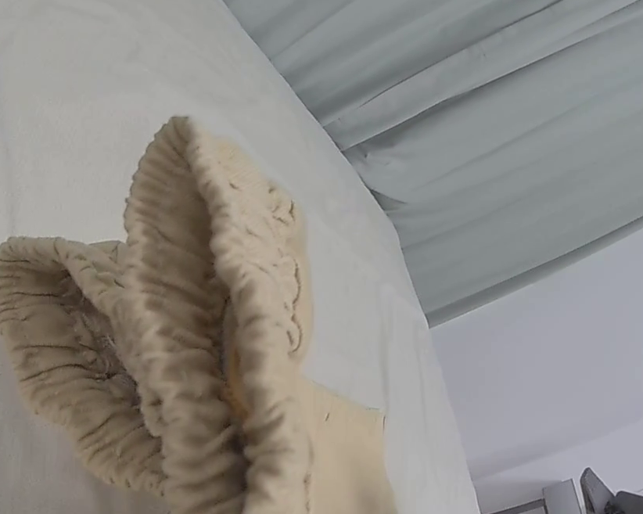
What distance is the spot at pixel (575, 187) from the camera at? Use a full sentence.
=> The distance from the camera to the spot at pixel (575, 187) is 1.71 meters.
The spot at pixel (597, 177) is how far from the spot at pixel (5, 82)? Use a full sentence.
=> Going straight from the spot at pixel (5, 82) to the spot at pixel (597, 177) covers 2.07 meters.
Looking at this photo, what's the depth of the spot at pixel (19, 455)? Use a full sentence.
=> The estimated depth of the spot at pixel (19, 455) from the camera is 0.13 meters.
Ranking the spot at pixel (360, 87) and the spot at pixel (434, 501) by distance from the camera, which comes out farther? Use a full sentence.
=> Seen from the camera, of the spot at pixel (360, 87) and the spot at pixel (434, 501) the further one is the spot at pixel (360, 87).
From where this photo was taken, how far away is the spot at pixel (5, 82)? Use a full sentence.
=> Judging by eye, the spot at pixel (5, 82) is 0.20 meters from the camera.
